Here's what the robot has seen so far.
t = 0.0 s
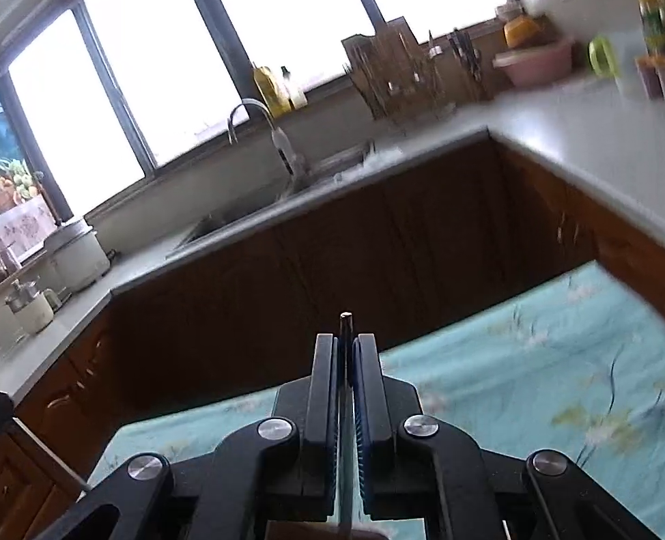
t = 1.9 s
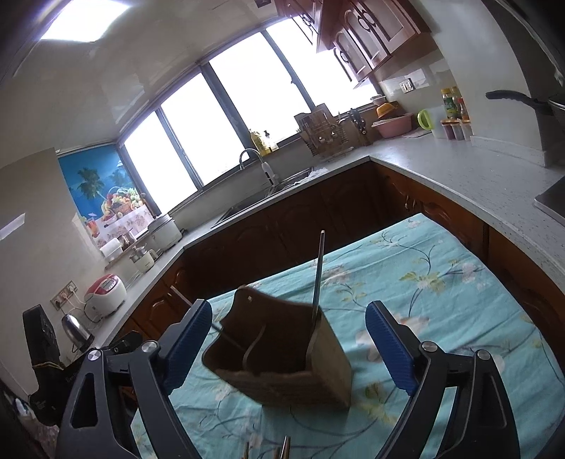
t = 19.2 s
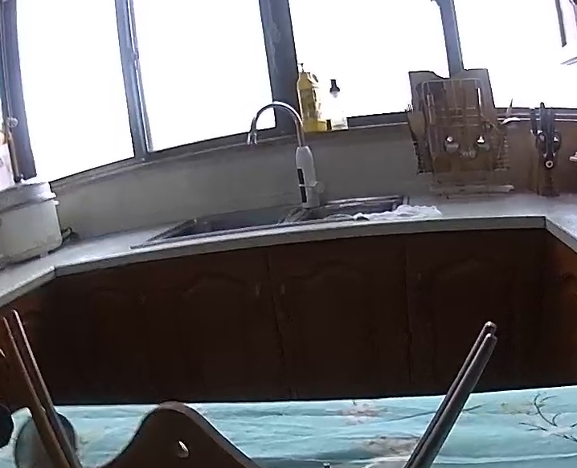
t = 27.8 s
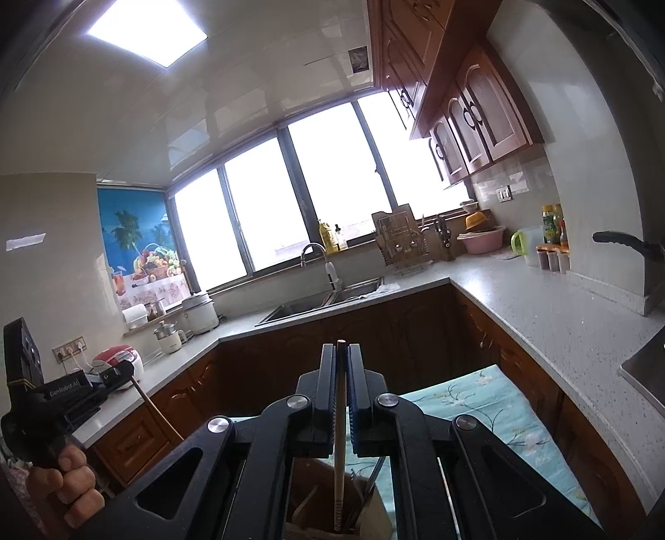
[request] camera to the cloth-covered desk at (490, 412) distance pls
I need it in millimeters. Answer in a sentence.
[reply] In camera coordinates, the cloth-covered desk at (490, 412) has a depth of 347 millimeters.
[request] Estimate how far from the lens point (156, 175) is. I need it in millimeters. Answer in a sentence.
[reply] The camera depth at point (156, 175) is 1591 millimeters.
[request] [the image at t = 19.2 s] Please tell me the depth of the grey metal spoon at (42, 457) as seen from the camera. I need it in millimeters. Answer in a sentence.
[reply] The z-distance from the camera to the grey metal spoon at (42, 457) is 167 millimeters.
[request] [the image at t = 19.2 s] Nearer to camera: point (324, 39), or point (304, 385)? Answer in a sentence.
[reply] Between point (324, 39) and point (304, 385), the one that comes first in depth is point (304, 385).
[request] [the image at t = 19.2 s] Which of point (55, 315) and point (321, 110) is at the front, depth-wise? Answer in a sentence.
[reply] Weighing point (55, 315) against point (321, 110) for camera distance, the nearer is point (55, 315).
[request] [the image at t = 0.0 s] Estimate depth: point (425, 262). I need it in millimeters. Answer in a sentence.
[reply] Along the camera's viewing axis, point (425, 262) is 1162 millimeters out.
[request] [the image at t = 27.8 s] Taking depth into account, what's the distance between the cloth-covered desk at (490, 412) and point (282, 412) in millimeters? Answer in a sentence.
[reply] A string stretched from the cloth-covered desk at (490, 412) to point (282, 412) would measure 438 millimeters.
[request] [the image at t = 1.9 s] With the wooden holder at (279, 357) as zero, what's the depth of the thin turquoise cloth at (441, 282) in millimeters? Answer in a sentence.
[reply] The camera's distance to the thin turquoise cloth at (441, 282) is greater than its distance to the wooden holder at (279, 357) by 55 millimeters.
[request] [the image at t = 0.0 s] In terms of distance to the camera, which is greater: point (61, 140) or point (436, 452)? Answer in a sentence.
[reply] Between point (61, 140) and point (436, 452), the greater distance from the camera belongs to point (61, 140).
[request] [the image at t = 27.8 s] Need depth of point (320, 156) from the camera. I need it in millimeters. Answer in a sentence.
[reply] The distance between the lens and point (320, 156) is 1670 millimeters.
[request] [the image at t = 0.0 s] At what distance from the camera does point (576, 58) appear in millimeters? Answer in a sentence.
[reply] The estimated depth of point (576, 58) from the camera is 1108 millimeters.
